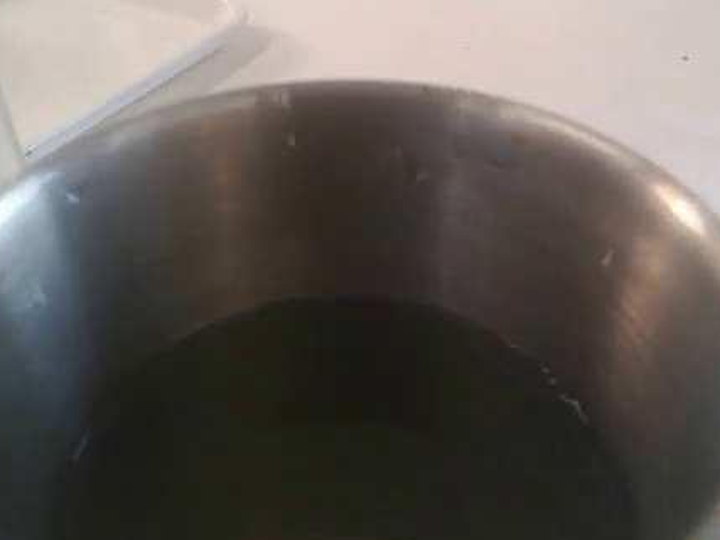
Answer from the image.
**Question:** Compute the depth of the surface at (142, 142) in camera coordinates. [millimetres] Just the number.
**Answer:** 109

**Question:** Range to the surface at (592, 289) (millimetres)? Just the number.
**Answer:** 109

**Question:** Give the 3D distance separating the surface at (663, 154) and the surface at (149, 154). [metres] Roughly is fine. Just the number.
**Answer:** 0.28

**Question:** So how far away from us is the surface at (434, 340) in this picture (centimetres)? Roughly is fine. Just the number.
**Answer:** 13

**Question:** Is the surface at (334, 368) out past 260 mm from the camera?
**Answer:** no

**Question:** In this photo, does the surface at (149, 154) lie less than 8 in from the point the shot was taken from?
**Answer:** yes

